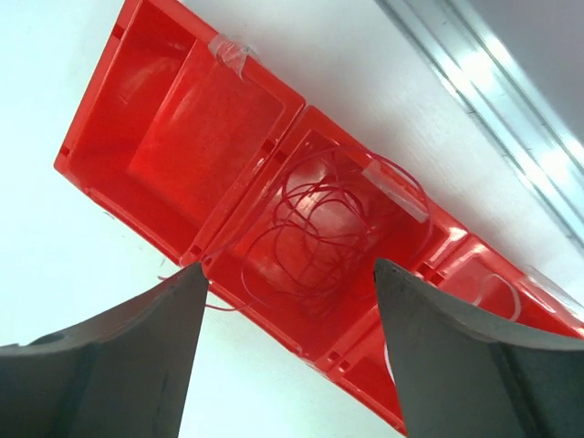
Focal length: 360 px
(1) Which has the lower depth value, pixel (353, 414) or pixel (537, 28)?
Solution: pixel (537, 28)
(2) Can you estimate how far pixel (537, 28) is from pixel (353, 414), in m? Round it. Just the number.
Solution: 0.36
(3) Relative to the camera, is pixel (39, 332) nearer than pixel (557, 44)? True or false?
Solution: False
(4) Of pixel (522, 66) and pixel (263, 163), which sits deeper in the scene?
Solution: pixel (522, 66)
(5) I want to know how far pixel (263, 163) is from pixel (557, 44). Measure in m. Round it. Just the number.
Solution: 0.21
